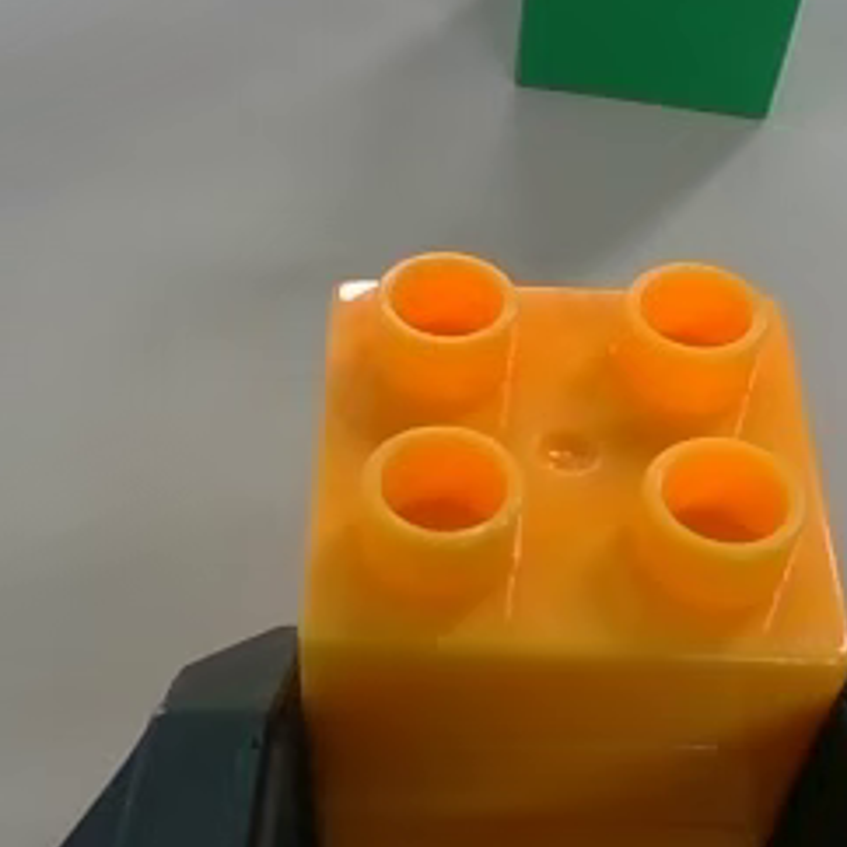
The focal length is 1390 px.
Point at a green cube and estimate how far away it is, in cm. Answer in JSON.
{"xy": [621, 22], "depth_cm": 15.6}
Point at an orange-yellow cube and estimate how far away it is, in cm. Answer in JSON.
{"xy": [572, 635], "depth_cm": 7.8}
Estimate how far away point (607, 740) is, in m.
0.09
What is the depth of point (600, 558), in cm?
8.2
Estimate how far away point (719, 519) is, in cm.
8.4
